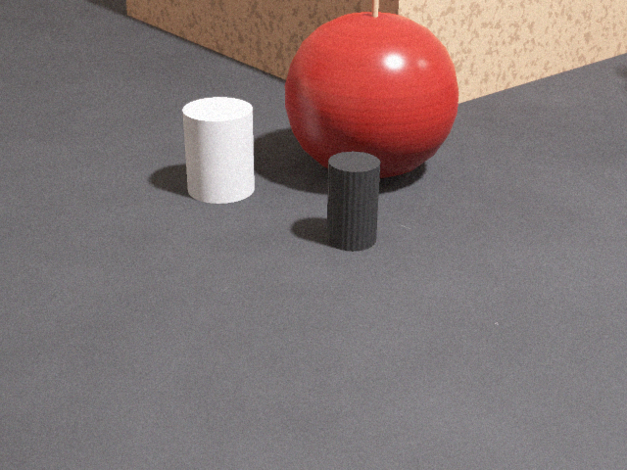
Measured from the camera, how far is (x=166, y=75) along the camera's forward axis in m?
0.47

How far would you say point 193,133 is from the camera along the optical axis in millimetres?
320

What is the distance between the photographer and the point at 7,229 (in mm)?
310

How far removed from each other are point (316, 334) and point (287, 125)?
0.17 m

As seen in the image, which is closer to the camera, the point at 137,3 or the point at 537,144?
the point at 537,144

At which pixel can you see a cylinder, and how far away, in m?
(218, 149), 0.320 m

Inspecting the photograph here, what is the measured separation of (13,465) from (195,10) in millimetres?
364

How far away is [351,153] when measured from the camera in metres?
0.30

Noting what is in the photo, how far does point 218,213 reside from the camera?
0.32 m

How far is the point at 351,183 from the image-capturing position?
286 mm

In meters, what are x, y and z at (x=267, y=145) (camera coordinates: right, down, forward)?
(-0.020, -0.040, 0.383)

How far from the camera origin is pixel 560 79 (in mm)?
470

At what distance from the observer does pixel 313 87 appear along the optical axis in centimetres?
32.0

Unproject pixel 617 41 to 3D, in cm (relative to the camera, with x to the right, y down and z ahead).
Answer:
(18.0, -11.4, 50.7)

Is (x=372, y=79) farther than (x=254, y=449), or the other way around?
(x=372, y=79)

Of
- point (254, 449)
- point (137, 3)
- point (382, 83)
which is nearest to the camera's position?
point (254, 449)

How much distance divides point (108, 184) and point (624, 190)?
20.8 cm

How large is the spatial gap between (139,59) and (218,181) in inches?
7.82
